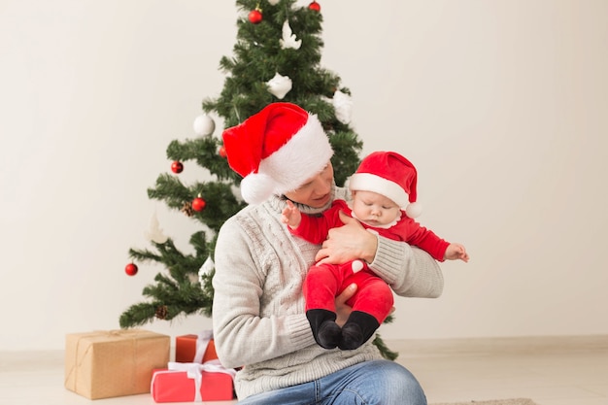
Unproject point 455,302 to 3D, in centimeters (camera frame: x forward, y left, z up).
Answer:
(371, -80, -53)

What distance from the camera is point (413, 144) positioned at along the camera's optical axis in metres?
3.63

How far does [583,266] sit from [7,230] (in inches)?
118

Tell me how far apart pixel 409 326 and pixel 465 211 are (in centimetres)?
68

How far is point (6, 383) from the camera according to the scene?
2.87 metres

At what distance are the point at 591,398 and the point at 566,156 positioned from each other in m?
1.53

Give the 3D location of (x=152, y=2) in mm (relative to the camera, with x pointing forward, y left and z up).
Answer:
(3279, 710, 934)

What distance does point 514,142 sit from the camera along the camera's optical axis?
380 cm

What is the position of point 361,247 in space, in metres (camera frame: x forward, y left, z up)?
(1.63, -0.13, -0.10)

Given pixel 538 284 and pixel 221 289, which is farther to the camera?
pixel 538 284

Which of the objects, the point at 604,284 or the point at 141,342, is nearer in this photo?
the point at 141,342

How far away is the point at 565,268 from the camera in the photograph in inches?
153

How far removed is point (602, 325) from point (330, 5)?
231 cm

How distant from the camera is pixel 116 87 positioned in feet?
10.7

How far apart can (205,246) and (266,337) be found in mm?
1352

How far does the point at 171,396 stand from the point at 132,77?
1.49 meters

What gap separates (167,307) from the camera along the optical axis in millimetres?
2705

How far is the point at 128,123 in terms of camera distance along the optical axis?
3.26m

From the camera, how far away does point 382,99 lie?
3.60 meters

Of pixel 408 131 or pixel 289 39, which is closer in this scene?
pixel 289 39

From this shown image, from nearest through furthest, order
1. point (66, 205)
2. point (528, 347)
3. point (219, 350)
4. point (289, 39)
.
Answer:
point (219, 350)
point (289, 39)
point (66, 205)
point (528, 347)

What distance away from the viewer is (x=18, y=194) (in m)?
3.14

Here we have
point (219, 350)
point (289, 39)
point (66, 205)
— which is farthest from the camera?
point (66, 205)
